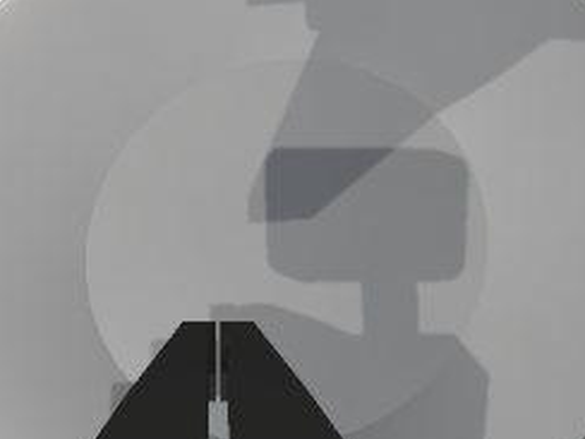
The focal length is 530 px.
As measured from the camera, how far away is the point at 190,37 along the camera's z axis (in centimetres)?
13.3

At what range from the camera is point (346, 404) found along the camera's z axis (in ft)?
0.585

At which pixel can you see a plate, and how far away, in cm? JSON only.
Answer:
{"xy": [288, 185], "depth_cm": 15.4}

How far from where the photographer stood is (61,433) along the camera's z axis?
6.06 inches

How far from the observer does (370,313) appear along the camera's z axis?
17.1 cm
